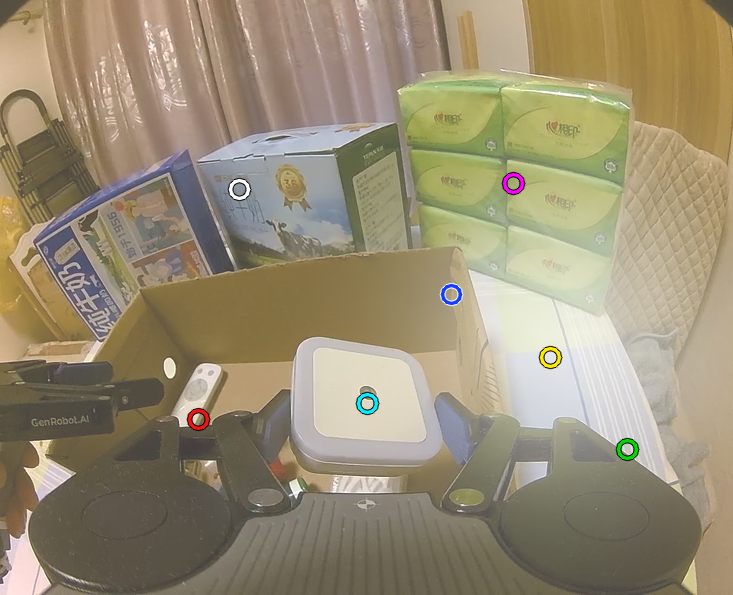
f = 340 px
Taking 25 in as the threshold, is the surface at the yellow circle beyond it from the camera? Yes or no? No
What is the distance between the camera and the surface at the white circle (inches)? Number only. 16
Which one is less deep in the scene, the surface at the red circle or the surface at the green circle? surface at the green circle
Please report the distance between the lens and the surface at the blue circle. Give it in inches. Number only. 11
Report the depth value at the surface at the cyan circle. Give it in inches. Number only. 5
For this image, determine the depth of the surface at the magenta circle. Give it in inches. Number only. 13
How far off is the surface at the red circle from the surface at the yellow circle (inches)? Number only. 15
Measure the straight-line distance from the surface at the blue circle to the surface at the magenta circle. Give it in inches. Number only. 6
